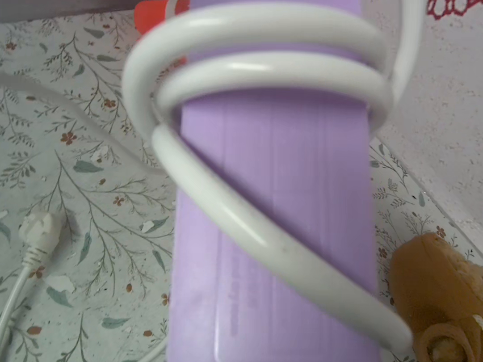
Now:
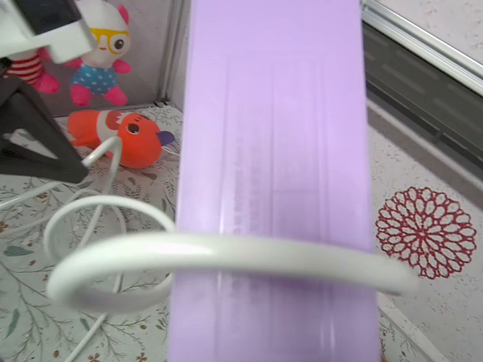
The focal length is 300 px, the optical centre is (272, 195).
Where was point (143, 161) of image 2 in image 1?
hidden
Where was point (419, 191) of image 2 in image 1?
out of view
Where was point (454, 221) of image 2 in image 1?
out of view
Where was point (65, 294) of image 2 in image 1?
moved
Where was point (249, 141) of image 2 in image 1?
moved
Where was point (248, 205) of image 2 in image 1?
moved
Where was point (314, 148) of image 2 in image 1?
moved
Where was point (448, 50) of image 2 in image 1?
out of view
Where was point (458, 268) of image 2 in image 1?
out of view
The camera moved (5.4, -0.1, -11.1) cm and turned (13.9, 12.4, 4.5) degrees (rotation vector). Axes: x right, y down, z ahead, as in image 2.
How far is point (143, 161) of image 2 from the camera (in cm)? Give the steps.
Match in image 1: hidden, so can't triangulate
Depth ≈ 58.7 cm
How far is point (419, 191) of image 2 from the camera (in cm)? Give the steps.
Match in image 1: out of view, so can't triangulate
Depth ≈ 55.3 cm
